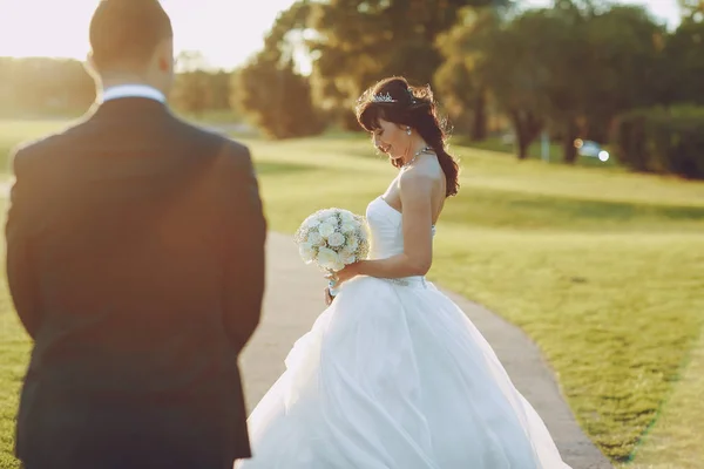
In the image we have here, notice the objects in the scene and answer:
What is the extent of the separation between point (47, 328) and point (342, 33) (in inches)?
2470

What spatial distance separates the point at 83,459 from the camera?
8.29 ft

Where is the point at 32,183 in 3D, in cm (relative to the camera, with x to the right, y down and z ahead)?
(-86, -14, 255)

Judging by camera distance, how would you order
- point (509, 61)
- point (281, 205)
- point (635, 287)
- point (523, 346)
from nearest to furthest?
point (523, 346), point (635, 287), point (281, 205), point (509, 61)

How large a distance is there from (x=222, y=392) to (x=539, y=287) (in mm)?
11494

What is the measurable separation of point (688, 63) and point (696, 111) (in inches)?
411

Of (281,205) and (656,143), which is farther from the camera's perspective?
(656,143)

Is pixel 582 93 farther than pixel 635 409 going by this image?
Yes

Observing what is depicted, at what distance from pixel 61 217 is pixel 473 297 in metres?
10.6

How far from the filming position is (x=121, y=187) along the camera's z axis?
2.49m

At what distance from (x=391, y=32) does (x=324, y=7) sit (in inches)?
210

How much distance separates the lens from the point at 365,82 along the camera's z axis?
210 ft

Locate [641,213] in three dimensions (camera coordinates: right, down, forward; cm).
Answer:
(833, -59, 2741)

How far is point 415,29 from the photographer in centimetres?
6656

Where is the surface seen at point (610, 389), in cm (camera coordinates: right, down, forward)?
(218, 131, 800)

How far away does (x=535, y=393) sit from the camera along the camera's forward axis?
7719 millimetres

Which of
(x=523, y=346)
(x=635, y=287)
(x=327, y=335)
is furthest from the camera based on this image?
(x=635, y=287)

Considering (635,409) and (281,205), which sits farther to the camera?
(281,205)

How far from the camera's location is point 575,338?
10.1m

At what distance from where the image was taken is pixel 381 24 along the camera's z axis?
65125 mm

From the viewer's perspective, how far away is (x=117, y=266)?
8.17ft

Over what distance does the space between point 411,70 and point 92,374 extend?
5912 centimetres

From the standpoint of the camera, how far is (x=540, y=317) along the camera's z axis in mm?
11289
